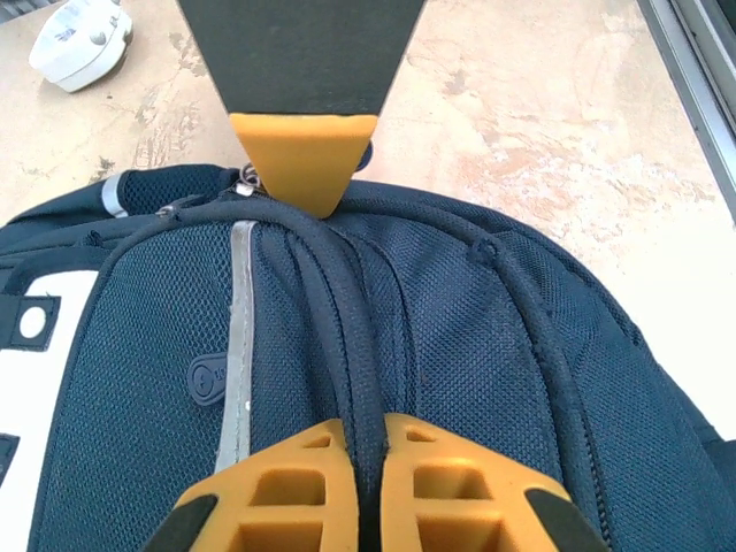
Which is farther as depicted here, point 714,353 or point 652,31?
point 652,31

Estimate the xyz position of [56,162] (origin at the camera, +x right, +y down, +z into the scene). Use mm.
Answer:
(-291, -105, 421)

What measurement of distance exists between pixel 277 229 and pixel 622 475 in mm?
96

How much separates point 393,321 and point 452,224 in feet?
0.110

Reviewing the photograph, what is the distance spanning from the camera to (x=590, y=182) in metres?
0.249

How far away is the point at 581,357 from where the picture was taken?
0.352 ft

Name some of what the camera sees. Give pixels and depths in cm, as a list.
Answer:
- bag (460, 346): 10.5 cm

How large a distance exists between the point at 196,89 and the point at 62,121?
0.532 ft

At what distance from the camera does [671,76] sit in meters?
0.264

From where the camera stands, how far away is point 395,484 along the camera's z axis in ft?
0.213

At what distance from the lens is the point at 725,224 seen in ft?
0.718

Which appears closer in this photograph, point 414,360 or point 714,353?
point 414,360

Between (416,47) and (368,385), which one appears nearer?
(368,385)

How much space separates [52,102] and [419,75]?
40.1 centimetres

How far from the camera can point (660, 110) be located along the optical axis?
25.4cm

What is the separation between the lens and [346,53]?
0.320 feet

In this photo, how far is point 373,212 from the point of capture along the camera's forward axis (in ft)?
0.443

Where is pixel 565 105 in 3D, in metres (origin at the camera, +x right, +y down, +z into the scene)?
(0.125, -0.104, 0.276)
